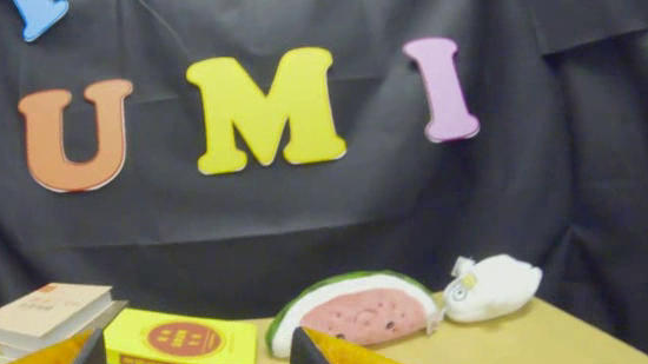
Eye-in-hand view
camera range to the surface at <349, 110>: 37.3 in.
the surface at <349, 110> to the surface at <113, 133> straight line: 23.7 in.
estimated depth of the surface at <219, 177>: 35.0 in.
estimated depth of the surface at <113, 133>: 33.0 in.
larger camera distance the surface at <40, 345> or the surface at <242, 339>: The surface at <242, 339>.
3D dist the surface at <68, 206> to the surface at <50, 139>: 8.5 in.
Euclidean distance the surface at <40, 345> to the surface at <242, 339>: 13.1 in.
